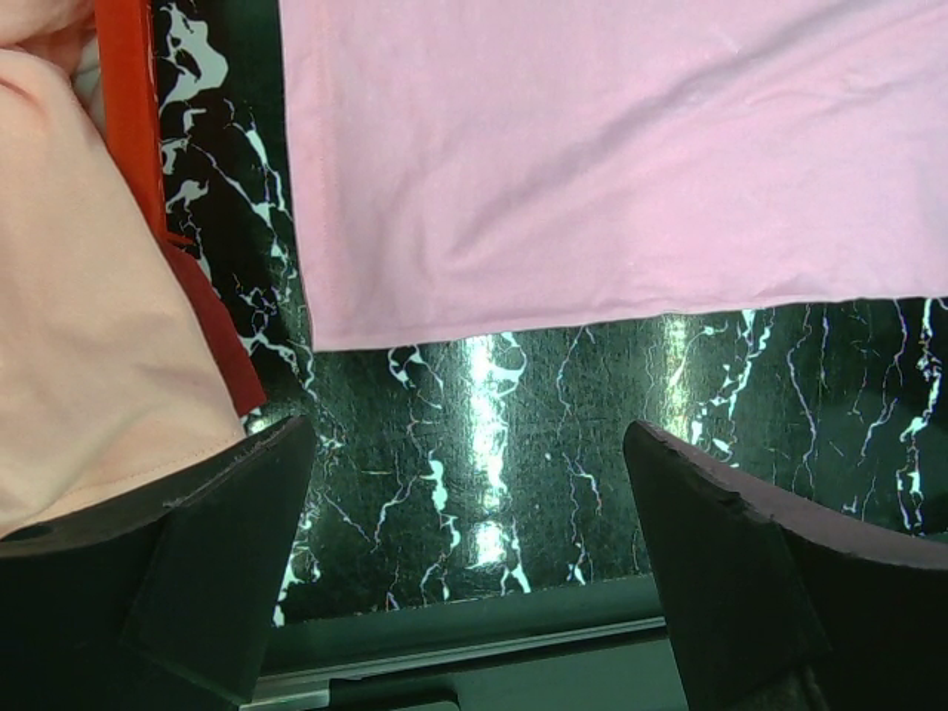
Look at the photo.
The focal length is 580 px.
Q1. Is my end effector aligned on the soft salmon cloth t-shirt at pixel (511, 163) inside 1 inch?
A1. No.

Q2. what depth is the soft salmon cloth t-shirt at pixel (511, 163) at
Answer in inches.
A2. About 11.9 inches.

